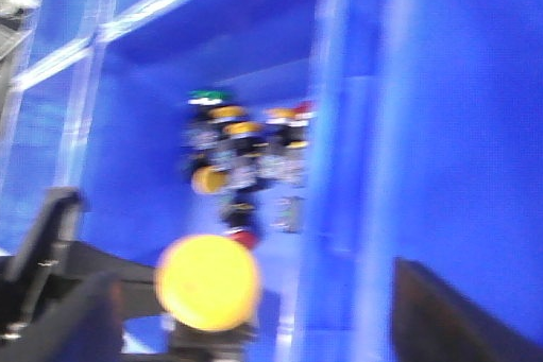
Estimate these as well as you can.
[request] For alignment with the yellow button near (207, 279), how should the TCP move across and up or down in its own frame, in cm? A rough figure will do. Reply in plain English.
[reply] The alignment correction needed for the yellow button near (207, 279) in the tool frame is 2 cm to the left and 4 cm down.
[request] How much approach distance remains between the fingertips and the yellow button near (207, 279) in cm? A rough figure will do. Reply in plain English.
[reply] The forward offset of the yellow button near (207, 279) from the gripper's fingertips along the approach axis is 7 cm.
